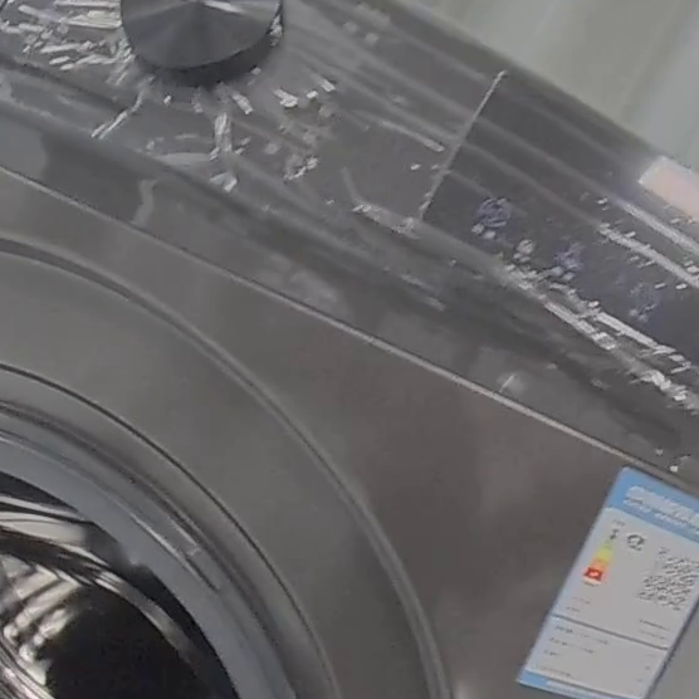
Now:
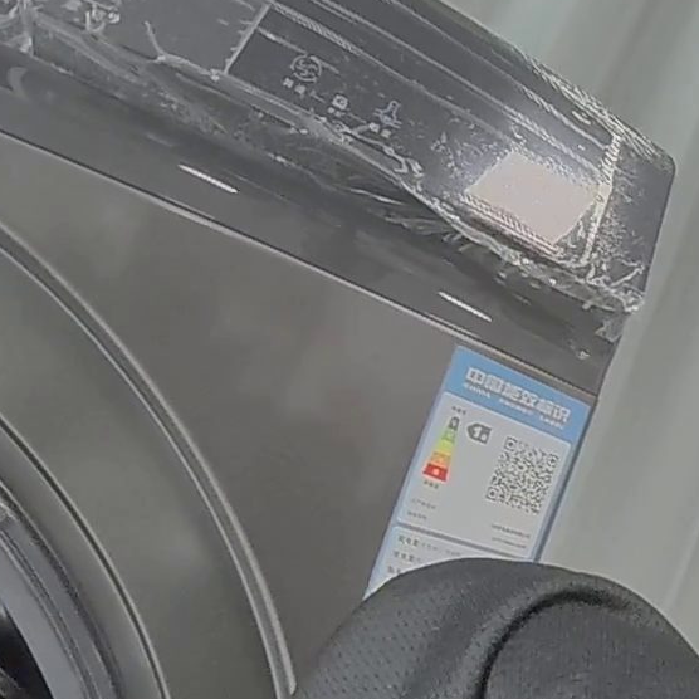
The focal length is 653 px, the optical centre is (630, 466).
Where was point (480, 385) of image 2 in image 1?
[641, 501]
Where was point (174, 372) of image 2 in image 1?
[373, 482]
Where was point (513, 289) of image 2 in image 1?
[678, 420]
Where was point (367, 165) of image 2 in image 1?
[550, 310]
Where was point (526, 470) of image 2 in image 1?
[674, 575]
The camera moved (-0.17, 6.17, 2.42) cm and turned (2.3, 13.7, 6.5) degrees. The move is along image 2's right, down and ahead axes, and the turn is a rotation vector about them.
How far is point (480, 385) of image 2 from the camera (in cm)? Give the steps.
In image 1: (641, 501)
Lens distortion: small
Corrected for the turn = (641, 501) rotated by (-2.3, -13.7, -6.5) degrees = (488, 536)
Shift in y = 536 - 385 = 151 px
Pixels from centre = 536 - 466 = 70 px
Depth = (focal length × move down - pixels from centre × move ahead) / shift = (653 × 6.17 - 70 × 2.42) / 151 = (4029.01 - 169.4) / 151 = 3859.61 / 151 = 25.6 cm
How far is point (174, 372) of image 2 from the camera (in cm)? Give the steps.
In image 1: (373, 482)
Lens distortion: too large to triangulate
Depth ≈ 19.0 cm
